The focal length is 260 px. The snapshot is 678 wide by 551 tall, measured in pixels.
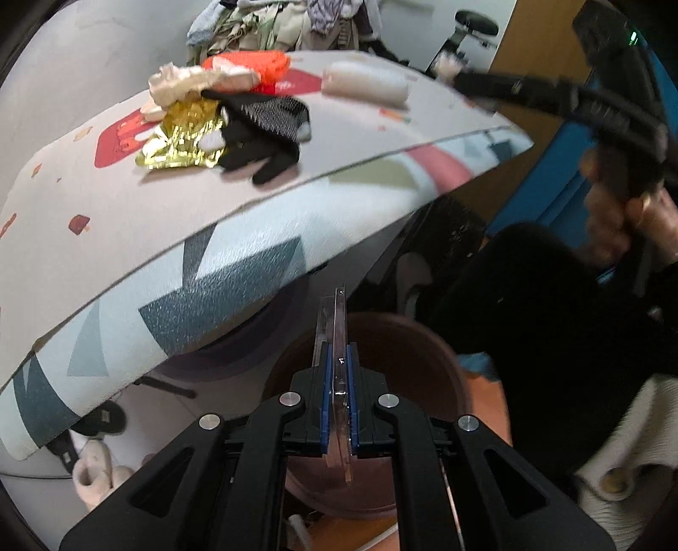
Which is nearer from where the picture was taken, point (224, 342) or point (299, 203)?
point (299, 203)

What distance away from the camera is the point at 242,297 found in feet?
0.50

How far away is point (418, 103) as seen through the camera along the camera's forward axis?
34.2 centimetres

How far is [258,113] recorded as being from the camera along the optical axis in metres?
0.19

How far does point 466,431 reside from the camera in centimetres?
5.8

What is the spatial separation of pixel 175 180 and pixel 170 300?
115 mm

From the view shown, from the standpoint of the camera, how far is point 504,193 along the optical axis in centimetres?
83.4

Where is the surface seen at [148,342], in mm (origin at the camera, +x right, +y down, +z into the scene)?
(-114, 37, 126)

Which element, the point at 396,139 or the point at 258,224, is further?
the point at 396,139

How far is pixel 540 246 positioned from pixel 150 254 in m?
0.36

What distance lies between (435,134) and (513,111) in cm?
68.0

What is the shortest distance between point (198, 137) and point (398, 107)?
0.932ft

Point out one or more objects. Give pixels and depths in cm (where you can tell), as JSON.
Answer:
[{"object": "table", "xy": [127, 221], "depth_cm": 15.6}, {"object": "brown bin", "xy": [407, 356], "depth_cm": 36.3}, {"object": "clear plastic package", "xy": [338, 339]}]

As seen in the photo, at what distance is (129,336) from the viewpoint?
12.2 centimetres

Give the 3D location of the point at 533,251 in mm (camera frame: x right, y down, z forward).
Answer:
(217, -33, 227)

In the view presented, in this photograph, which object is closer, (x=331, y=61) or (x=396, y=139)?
(x=396, y=139)

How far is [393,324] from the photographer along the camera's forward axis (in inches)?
12.63

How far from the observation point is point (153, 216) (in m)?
0.16
